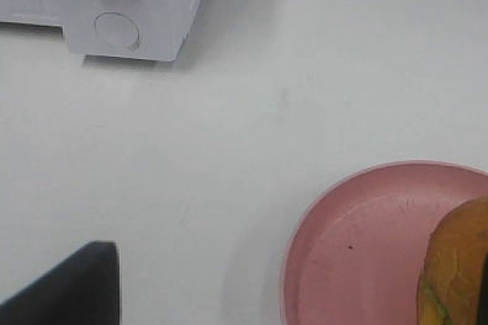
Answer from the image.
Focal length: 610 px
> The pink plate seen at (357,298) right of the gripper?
yep
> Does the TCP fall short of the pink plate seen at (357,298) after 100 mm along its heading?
yep
